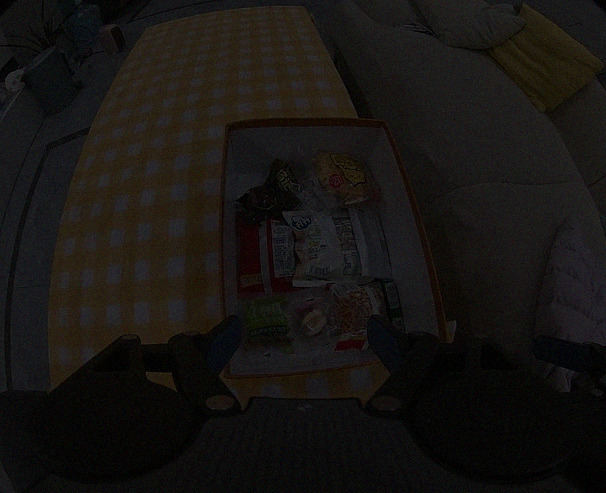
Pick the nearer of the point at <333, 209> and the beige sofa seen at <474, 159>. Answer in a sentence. The point at <333, 209> is nearer.
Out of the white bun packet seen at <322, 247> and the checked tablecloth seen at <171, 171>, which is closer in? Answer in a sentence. The white bun packet is closer to the camera.
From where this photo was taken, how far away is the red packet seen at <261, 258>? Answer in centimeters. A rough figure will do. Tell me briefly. Depth: 35cm.
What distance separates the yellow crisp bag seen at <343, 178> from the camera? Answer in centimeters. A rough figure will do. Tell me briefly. Somewhere near 36cm.
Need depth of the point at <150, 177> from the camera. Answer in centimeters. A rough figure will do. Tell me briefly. Estimated at 42cm.
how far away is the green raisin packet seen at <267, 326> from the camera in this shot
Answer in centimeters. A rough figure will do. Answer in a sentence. I'd say 31cm.
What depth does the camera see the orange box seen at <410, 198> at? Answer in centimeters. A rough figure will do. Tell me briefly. 31cm, roughly.
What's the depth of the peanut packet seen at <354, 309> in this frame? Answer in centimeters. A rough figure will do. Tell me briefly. Looks like 32cm.
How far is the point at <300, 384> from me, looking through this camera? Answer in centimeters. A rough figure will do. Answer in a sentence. Its depth is about 33cm.
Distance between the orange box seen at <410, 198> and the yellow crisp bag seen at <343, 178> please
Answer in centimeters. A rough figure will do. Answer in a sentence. I'd say 9cm.
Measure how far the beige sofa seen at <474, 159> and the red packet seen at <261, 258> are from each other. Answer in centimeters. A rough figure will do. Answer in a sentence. They're about 50cm apart.
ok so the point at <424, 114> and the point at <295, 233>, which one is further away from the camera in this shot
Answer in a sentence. The point at <424, 114> is farther.
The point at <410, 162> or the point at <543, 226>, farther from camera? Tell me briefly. Probably the point at <410, 162>.
